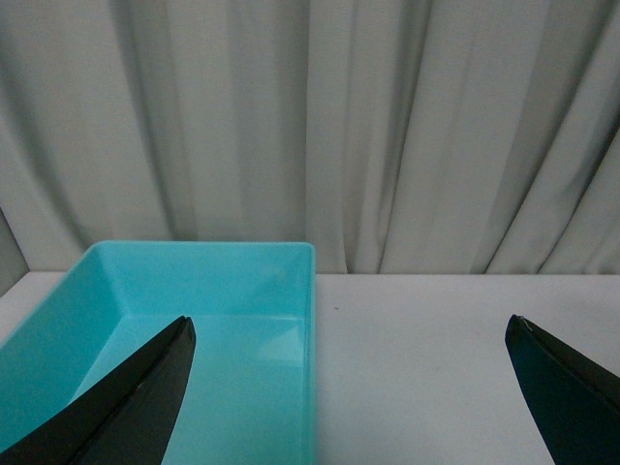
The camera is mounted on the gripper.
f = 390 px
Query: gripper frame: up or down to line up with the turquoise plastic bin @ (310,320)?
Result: down
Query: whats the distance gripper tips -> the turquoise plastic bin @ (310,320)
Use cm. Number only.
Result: 23.4
